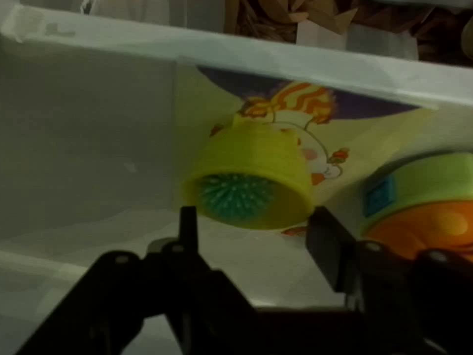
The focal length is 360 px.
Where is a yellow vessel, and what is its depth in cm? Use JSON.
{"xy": [253, 153], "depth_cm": 14.9}
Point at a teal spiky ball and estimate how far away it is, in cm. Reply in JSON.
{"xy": [237, 197], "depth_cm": 16.7}
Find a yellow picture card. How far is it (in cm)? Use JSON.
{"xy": [364, 127], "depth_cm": 15.3}
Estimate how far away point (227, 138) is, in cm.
16.0
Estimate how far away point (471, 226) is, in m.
0.140
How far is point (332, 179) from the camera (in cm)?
18.8
